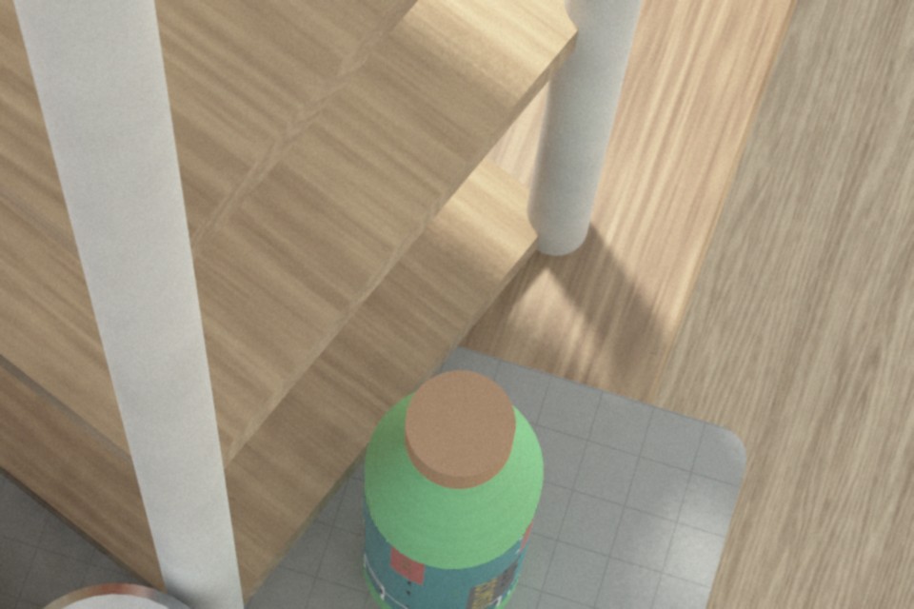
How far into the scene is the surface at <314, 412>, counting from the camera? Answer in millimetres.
925 mm
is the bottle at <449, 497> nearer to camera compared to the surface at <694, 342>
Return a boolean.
true
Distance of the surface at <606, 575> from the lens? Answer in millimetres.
927 mm
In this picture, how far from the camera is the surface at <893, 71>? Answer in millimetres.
1960 mm
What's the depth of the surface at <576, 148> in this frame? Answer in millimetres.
869 mm
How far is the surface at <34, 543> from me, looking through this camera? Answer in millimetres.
923 mm
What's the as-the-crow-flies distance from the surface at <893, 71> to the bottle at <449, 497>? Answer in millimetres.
1222 mm
